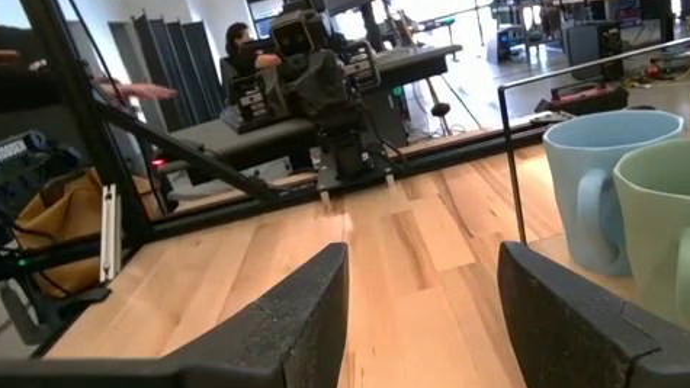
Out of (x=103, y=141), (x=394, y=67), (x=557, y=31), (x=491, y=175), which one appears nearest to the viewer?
(x=491, y=175)

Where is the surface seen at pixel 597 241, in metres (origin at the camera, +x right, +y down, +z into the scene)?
(0.158, 0.030, 0.278)

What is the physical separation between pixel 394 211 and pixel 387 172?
12.2 centimetres

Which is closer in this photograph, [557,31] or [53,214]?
[53,214]

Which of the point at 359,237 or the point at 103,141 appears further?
the point at 103,141

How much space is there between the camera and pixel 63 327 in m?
0.583

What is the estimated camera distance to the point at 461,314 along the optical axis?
396mm

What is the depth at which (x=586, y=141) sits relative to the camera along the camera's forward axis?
33.9 cm

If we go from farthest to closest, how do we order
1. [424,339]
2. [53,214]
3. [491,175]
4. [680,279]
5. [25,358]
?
[53,214] > [491,175] > [25,358] > [424,339] > [680,279]

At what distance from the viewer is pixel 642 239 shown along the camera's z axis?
226mm

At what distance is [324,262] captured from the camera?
9.3 centimetres

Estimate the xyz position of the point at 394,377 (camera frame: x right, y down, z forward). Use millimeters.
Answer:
(38, 136, 350)

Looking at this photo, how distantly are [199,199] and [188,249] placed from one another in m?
0.195

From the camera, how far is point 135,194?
772 mm

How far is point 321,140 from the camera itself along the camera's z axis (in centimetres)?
75.8

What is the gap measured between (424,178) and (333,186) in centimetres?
14.6

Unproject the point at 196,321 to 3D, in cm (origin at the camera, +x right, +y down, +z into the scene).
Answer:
(-15.3, 13.3, 50.8)

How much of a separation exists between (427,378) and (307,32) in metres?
0.424

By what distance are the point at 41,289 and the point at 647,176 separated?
91.0 cm

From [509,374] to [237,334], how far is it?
1.003 ft

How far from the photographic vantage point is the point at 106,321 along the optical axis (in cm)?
56.7

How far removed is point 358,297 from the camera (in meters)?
0.468

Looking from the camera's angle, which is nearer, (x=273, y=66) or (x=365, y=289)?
(x=365, y=289)
